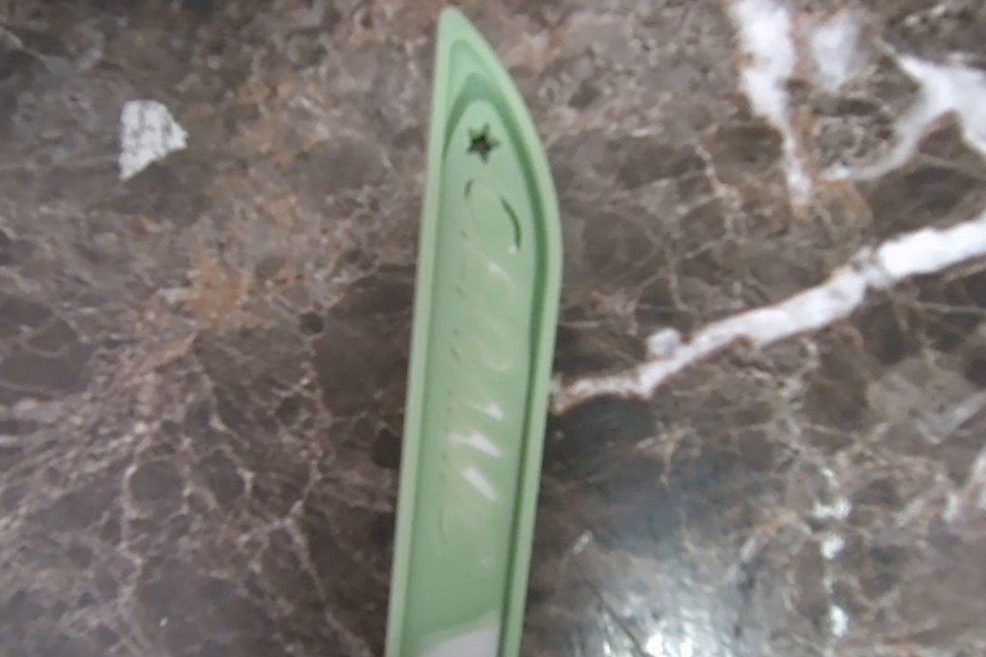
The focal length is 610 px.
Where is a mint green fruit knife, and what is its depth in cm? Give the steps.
Position in the image: (457, 474)
Edges: (403, 456), (539, 467)
Size in the image = √((539 − 403)² + (467 − 456)²) = 136 px
Actual size ≈ 1.9 cm
Depth = focal length × actual size / size in the image = 610 × 1.9 / 136 = 8.5 cm
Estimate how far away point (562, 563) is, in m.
0.090
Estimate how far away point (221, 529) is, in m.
0.090
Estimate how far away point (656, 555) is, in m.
0.090
